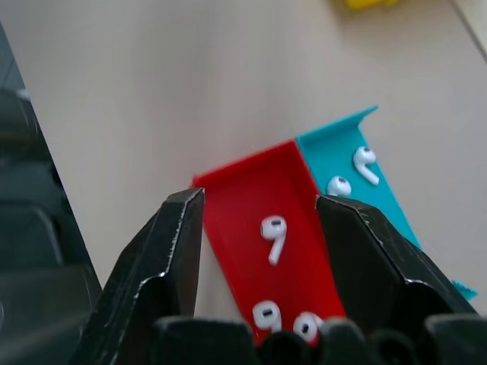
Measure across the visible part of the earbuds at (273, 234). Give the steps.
Actual size ~ 3.1 cm
Endpoints: (273, 215), (273, 264)
Size in the image = 264 - 215 = 49 px
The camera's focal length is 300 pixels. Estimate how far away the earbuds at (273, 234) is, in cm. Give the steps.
Depth = focal length * actual size / size in the image = 300 * 3.1 / 49 = 19.0 cm
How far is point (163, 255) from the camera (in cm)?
6.3
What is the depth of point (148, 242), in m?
0.066
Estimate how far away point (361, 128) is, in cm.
22.5
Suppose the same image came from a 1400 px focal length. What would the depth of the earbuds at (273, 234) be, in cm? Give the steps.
Depth = focal length * actual size / size in the image = 1400 * 3.1 / 49 = 88.6 cm
